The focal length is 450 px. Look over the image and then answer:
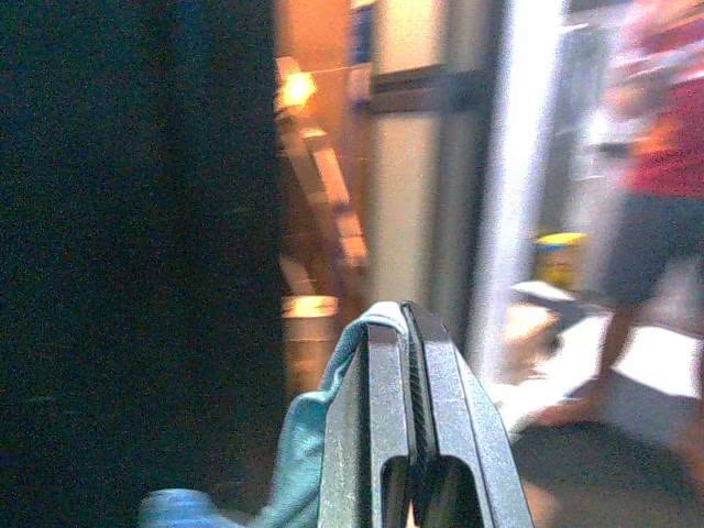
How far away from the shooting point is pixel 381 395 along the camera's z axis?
7.4 centimetres

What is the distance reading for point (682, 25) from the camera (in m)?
0.968

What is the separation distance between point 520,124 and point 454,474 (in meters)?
1.088

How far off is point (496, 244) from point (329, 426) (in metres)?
1.063

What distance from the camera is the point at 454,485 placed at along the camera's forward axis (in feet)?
0.223

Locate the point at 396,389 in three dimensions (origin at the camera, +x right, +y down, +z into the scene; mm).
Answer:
(7, 23, 76)

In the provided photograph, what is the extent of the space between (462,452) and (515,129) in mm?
1066

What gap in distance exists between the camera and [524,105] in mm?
1022

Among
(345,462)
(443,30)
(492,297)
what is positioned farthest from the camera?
(492,297)

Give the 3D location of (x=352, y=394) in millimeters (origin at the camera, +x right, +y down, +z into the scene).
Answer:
(-1, 24, 76)

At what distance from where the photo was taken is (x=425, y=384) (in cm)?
7.9

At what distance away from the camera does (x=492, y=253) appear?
1.073 metres

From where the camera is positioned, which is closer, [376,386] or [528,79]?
[376,386]

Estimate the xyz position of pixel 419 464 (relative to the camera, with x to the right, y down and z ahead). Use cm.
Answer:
(1.0, 3.2, 6.8)

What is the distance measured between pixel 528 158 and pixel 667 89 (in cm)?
32.4

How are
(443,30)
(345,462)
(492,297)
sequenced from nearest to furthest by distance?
1. (345,462)
2. (443,30)
3. (492,297)

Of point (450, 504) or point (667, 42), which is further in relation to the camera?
point (667, 42)

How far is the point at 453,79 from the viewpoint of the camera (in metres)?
0.938

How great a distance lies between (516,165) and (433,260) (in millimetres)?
309

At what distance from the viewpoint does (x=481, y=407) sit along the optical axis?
0.253 ft

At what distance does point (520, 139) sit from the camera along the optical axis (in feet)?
3.429

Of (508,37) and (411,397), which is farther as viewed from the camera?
(508,37)
